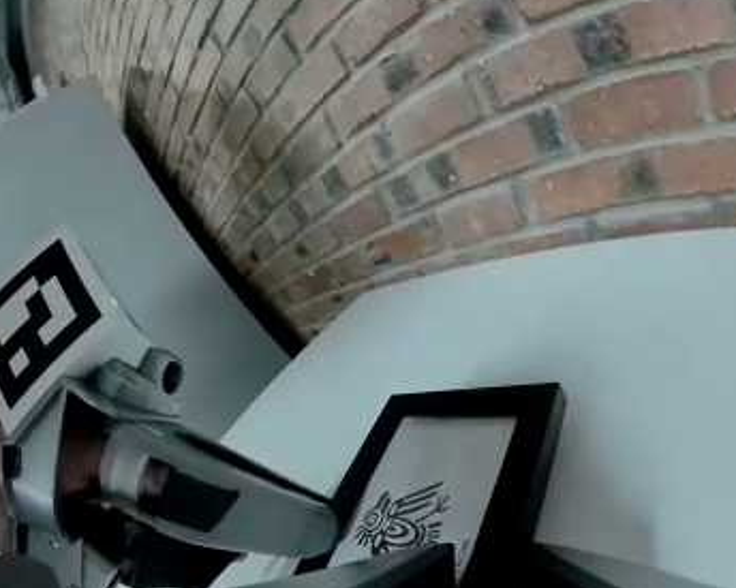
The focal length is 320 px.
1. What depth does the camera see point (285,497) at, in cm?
About 12.4 cm
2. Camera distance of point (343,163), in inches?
About 17.9 in
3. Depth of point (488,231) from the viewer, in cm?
About 36.2 cm
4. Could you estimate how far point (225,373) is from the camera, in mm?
About 737 mm
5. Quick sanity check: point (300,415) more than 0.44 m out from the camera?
No
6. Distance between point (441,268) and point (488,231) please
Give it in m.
About 0.095 m
